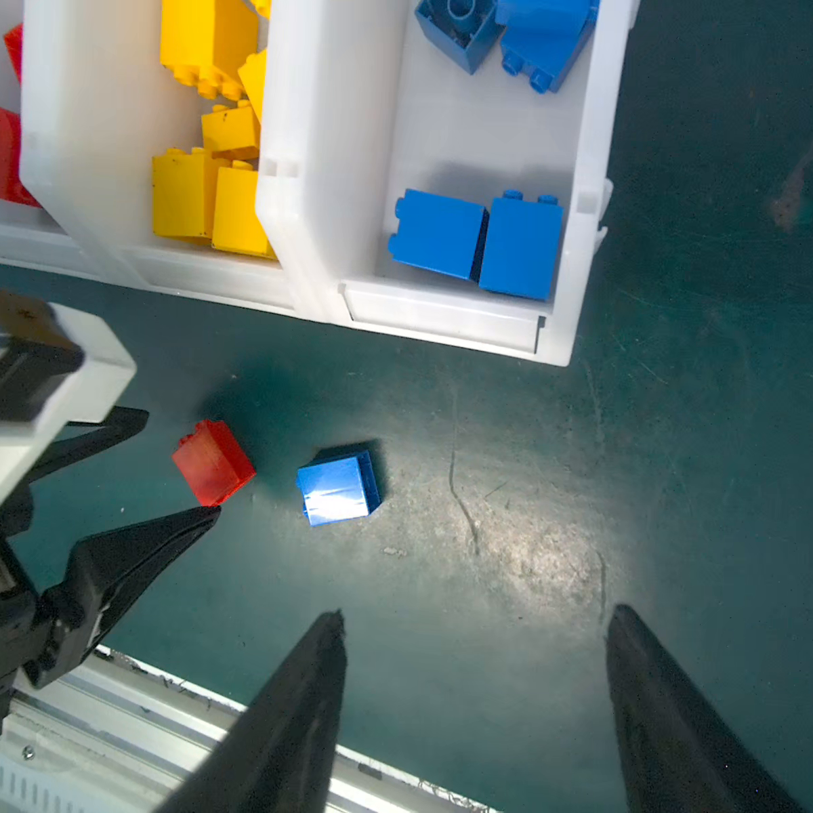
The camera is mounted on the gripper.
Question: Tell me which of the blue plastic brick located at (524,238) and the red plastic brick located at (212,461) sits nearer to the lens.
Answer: The blue plastic brick is closest.

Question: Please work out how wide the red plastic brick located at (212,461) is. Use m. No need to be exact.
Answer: I'd put it at 0.04 metres.

